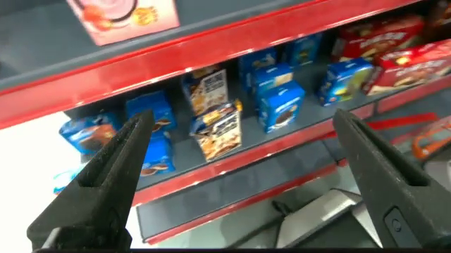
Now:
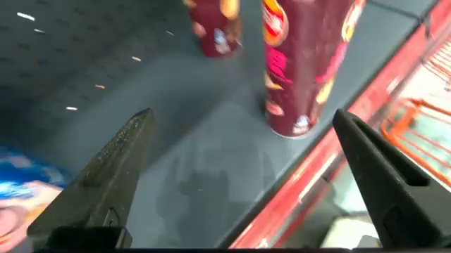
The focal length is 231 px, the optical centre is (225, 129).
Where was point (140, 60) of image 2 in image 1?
out of view
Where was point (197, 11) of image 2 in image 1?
out of view
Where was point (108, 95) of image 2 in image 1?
out of view
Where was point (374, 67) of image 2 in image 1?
out of view
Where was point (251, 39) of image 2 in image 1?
out of view
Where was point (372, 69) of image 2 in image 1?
out of view
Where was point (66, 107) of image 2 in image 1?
out of view
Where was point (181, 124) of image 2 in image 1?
out of view
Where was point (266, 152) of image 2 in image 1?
out of view
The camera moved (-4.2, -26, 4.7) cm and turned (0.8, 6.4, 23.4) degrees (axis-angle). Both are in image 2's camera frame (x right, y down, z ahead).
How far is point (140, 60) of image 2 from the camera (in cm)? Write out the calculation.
Match in image 1: out of view, so can't triangulate
Depth by eye ≈ 36.6 cm
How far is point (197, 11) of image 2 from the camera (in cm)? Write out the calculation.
Match in image 1: out of view, so can't triangulate
Depth by eye ≈ 28.8 cm
